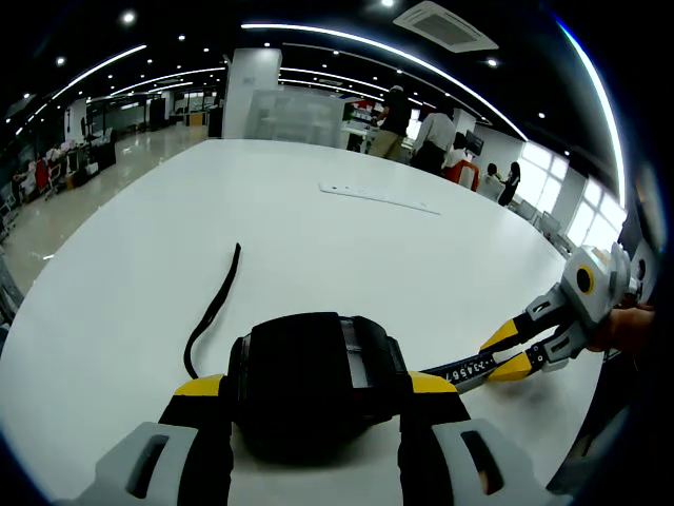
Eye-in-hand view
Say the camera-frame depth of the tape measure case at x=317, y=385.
6.5 cm
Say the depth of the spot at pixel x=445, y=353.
17.8 cm
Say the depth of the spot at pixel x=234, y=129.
321.4 cm
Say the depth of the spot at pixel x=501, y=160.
410.8 cm
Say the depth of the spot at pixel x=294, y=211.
32.4 cm
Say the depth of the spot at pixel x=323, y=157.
64.2 cm
